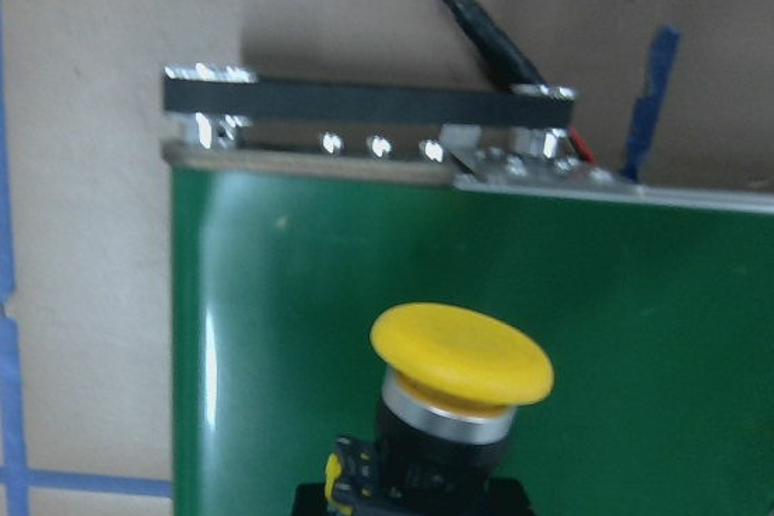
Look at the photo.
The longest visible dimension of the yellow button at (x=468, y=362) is 0.042 meters.
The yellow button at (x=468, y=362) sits 0.140 meters from the camera.
